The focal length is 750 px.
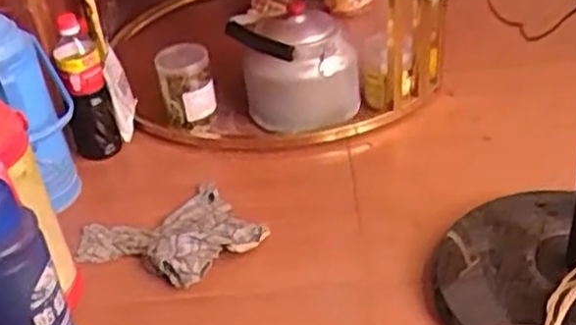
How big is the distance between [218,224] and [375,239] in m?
0.24

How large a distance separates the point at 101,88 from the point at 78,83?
0.04m

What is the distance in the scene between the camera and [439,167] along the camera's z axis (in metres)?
1.20

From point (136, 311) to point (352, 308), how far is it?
296 millimetres

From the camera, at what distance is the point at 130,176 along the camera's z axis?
1.30 meters

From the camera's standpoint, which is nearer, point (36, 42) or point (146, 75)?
point (36, 42)

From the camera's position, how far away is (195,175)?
125.9cm

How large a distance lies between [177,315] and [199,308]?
0.03 meters

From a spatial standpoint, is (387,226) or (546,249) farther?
(387,226)

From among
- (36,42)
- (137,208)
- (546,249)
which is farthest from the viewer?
(137,208)

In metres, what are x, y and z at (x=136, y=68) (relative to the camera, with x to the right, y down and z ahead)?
(-0.280, -0.174, 1.379)

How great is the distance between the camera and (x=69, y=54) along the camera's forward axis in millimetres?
1203

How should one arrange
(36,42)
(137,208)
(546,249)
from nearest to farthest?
1. (546,249)
2. (36,42)
3. (137,208)

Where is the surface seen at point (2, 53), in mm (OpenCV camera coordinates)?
(-404, -154, 1047)

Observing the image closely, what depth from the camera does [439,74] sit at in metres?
1.34

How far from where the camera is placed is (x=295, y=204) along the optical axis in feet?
3.96

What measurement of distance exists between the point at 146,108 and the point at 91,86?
14.2 centimetres

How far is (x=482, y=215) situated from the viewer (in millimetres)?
1083

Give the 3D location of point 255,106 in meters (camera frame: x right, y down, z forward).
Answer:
(-0.057, -0.099, 1.325)

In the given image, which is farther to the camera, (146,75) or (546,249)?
(146,75)

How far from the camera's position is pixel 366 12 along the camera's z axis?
1.61 metres

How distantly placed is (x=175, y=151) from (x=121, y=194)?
0.412 ft

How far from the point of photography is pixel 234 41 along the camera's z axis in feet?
4.15
